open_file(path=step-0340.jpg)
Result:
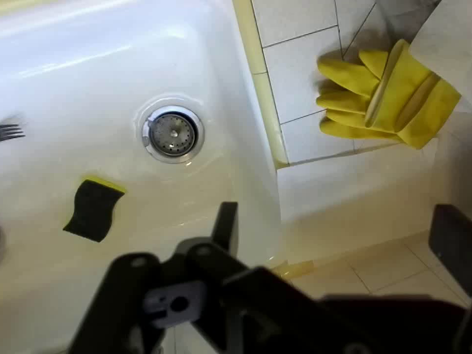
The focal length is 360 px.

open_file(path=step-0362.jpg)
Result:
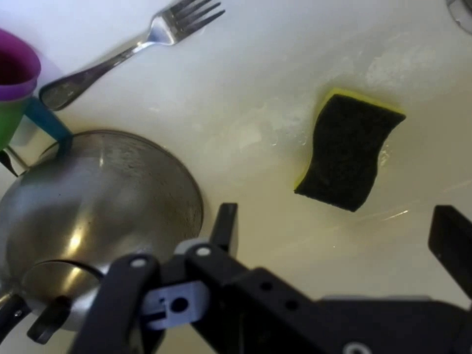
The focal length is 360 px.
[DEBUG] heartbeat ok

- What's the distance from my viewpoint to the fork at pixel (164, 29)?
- 31.5 centimeters
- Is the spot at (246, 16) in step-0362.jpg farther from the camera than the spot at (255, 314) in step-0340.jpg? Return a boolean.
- True
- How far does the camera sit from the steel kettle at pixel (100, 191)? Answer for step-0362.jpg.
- 32.0 centimeters
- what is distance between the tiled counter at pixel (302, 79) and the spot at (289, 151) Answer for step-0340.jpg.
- 10.8 centimeters
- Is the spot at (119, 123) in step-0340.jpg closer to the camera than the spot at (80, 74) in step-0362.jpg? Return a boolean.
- False
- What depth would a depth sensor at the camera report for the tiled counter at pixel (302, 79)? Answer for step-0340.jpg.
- 50.3 centimeters
